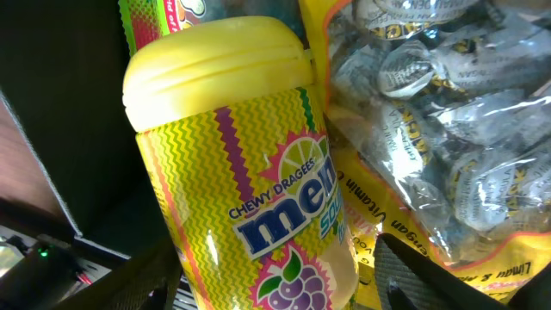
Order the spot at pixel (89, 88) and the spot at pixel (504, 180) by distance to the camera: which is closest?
the spot at pixel (504, 180)

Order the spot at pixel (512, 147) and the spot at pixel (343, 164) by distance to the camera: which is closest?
the spot at pixel (512, 147)

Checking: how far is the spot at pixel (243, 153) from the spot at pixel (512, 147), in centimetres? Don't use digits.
seven centimetres

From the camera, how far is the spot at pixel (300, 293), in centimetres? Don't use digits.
eight centimetres

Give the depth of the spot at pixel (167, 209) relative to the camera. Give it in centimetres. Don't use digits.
eight centimetres

